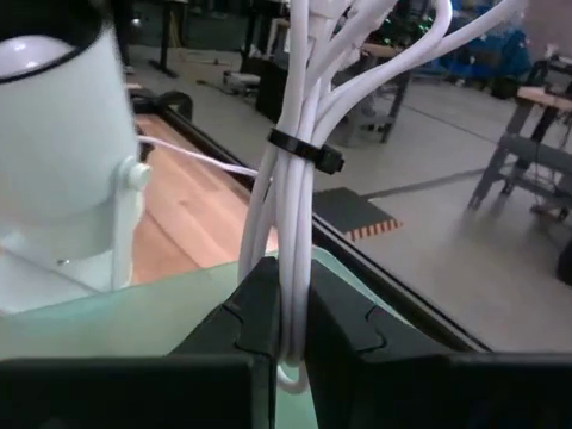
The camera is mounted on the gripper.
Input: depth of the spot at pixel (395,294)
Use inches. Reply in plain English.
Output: Measured from the camera, the spot at pixel (395,294) is 13.9 inches away.
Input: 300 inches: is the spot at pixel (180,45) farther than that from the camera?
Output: No
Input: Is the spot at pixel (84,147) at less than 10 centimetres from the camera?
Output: No
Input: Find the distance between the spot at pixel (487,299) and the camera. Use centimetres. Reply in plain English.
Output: Looking through the camera, the spot at pixel (487,299) is about 184.0 centimetres away.
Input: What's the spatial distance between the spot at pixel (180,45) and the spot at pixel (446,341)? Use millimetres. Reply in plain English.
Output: The estimated distance from the spot at pixel (446,341) to the spot at pixel (180,45) is 5121 millimetres.
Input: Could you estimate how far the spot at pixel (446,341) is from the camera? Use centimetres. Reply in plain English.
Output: The distance from the camera to the spot at pixel (446,341) is 32.2 centimetres.
